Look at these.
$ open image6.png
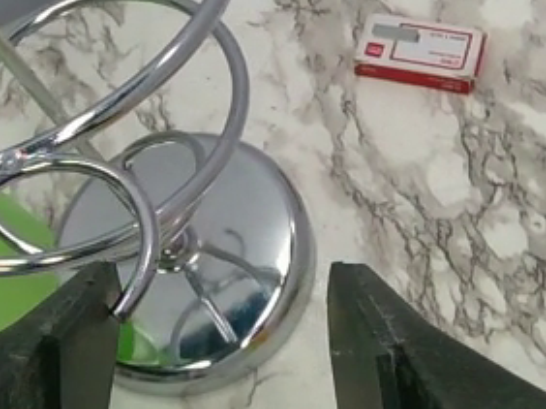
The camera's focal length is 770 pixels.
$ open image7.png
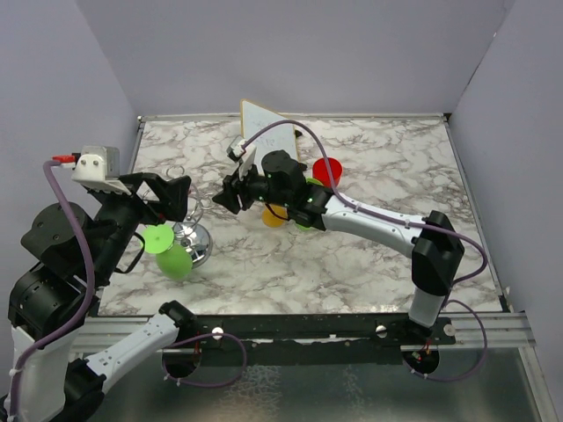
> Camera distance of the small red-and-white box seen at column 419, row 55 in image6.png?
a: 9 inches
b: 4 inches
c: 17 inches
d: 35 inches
c
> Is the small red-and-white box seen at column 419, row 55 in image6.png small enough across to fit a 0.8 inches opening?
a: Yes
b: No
b
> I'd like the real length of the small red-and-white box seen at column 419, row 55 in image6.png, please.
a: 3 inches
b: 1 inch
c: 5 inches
a
